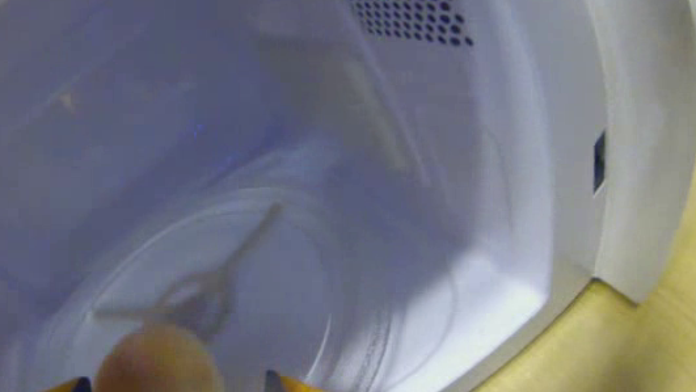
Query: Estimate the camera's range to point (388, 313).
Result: 18.4 cm.
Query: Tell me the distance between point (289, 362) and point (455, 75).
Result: 14.8 cm.
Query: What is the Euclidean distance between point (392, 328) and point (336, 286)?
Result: 4.0 cm.
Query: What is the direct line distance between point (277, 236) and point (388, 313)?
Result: 8.8 cm.
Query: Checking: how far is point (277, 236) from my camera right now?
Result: 23.8 cm.
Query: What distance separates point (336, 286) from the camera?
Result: 20.4 cm.
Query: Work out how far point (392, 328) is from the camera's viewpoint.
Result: 17.8 cm.
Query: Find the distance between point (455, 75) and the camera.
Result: 12.6 cm.
